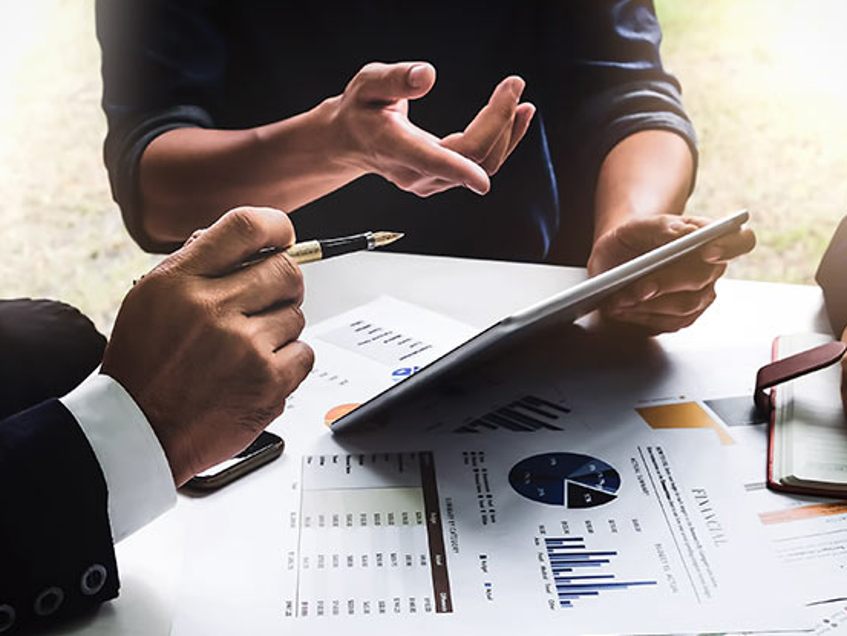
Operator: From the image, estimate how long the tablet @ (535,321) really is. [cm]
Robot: around 24.1 cm
